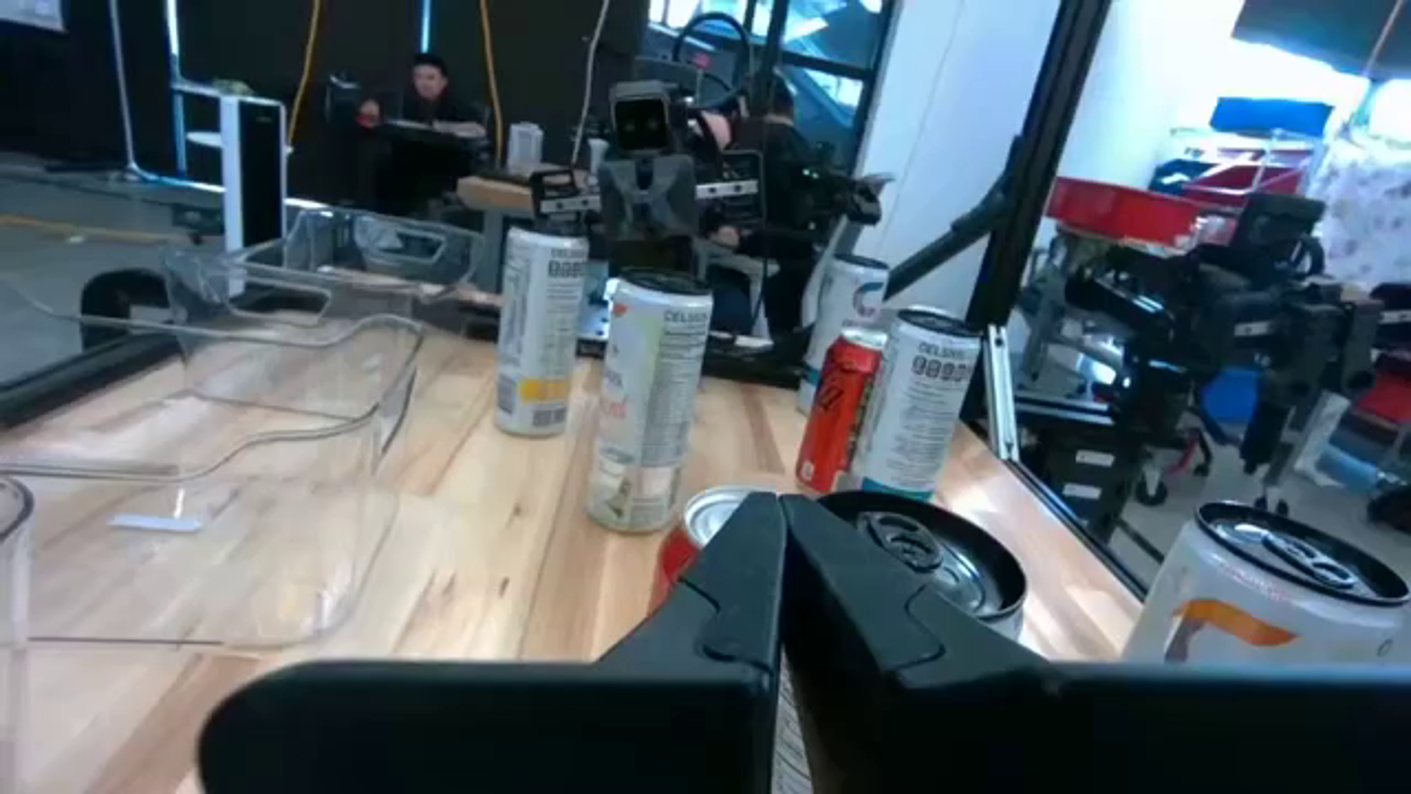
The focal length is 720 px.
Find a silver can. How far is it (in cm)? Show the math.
Position in the image: (545, 256)
Edge pixels: (525, 432), (548, 235)
Span in pixels = √((548 - 525)² + (432 - 235)²) = 198 px
Real span ≈ 12.6 cm
Distance from the camera = focal length × real span / span in pixels = 720 × 12.6 / 198 = 45.8 cm
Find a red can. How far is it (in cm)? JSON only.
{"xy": [854, 353], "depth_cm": 49.8}
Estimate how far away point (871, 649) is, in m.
0.061
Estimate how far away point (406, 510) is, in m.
0.362
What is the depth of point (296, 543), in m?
0.323
